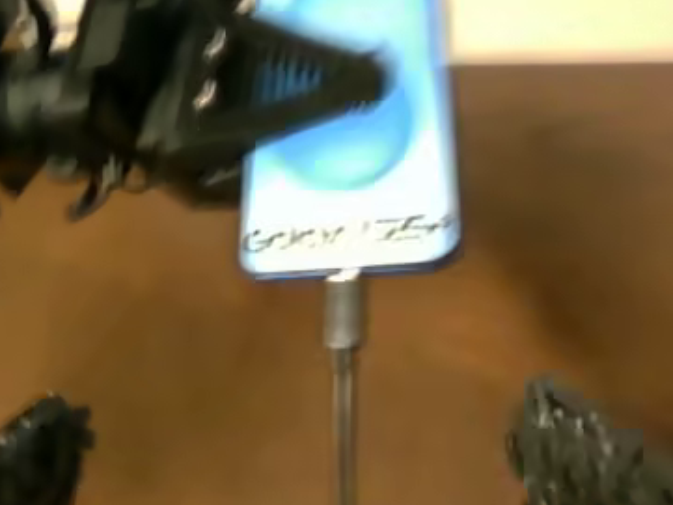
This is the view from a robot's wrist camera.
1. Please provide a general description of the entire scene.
A phone with a bright blue and white display lies on a brown surface, with a cable attached to its lower end. A black mechanical part reaches in from the upper left and overlaps the phone in view, while two dark, textured gripper fingers appear at the lower corners. The image is rather blurry.
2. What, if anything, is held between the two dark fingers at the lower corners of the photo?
Nothing; the fingers are apart.
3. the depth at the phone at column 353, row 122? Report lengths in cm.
21.7
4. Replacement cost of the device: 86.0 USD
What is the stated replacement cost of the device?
86.0 USD
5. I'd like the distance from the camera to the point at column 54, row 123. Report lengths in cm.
20.8
